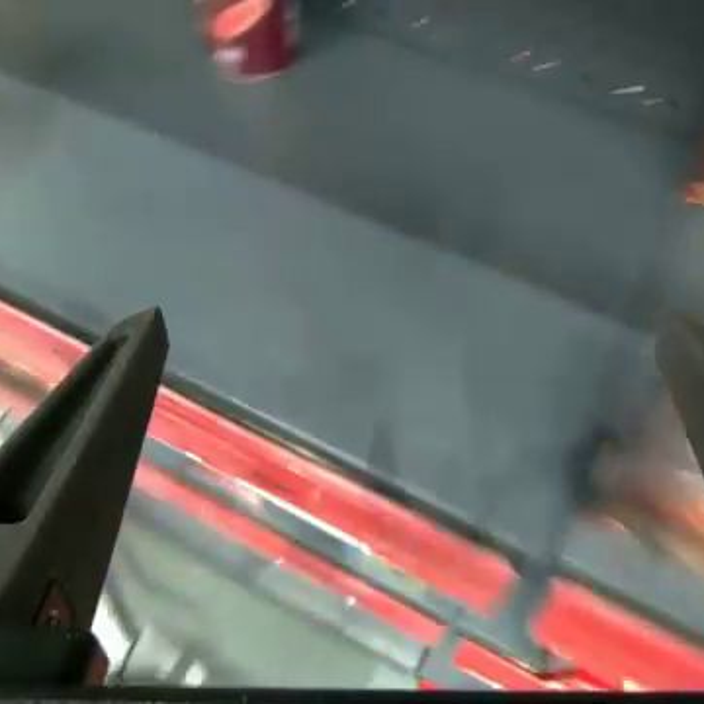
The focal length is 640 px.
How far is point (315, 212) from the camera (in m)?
0.398
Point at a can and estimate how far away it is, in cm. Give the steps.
Location: (241, 49)
Opposite edges: (208, 40), (298, 40)
Apparent size = 298 - 208 = 90 px
Actual size: about 6.0 cm
Distance from the camera = focal length * actual size / apparent size = 640 * 6.0 / 90 = 42.7 cm
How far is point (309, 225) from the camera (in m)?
0.393
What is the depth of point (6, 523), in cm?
7.9
